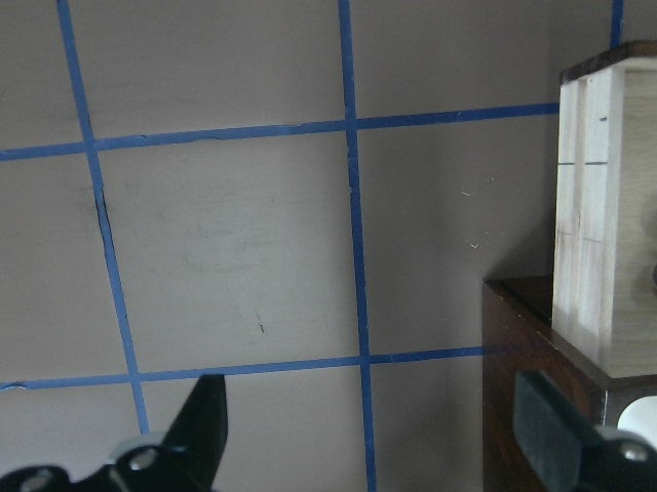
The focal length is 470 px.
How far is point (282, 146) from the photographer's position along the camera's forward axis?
0.445 m

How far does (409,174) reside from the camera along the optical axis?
17.73 inches

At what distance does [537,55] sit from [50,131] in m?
0.451

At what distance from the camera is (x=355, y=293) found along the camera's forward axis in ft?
1.557

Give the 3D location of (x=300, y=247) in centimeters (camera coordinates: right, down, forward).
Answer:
(-3.2, 0.3, 46.4)

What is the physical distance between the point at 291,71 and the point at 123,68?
15.2 centimetres

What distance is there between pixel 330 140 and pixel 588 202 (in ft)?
0.737

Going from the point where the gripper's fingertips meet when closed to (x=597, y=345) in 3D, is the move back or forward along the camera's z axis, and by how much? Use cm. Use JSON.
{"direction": "forward", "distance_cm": 16.0}

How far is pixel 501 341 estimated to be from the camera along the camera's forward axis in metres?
0.439

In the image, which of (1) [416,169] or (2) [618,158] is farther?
(1) [416,169]

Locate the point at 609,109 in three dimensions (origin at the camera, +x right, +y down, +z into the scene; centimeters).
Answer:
(17.4, -8.6, 29.9)

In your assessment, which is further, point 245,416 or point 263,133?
point 245,416

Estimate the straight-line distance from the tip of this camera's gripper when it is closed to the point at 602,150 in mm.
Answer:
250

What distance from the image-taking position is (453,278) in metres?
0.472

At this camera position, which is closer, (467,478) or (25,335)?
(25,335)

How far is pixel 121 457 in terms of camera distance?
4.02 inches

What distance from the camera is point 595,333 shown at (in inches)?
12.67

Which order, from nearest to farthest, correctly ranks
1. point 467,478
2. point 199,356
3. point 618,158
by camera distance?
point 618,158 → point 199,356 → point 467,478

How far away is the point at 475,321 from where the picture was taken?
1.583ft

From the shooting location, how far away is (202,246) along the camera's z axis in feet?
1.516

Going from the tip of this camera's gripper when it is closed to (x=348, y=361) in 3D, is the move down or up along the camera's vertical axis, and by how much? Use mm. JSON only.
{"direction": "down", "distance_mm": 62}

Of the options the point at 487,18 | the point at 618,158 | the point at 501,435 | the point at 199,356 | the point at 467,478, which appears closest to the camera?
the point at 618,158

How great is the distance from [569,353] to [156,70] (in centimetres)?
41.5

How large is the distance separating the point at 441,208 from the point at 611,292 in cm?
17.7

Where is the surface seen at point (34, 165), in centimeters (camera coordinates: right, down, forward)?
(-28.0, -7.4, 44.4)

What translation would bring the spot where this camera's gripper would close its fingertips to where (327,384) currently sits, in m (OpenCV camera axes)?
(-0.017, 0.088, 0.333)

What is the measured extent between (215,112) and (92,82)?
11.3cm
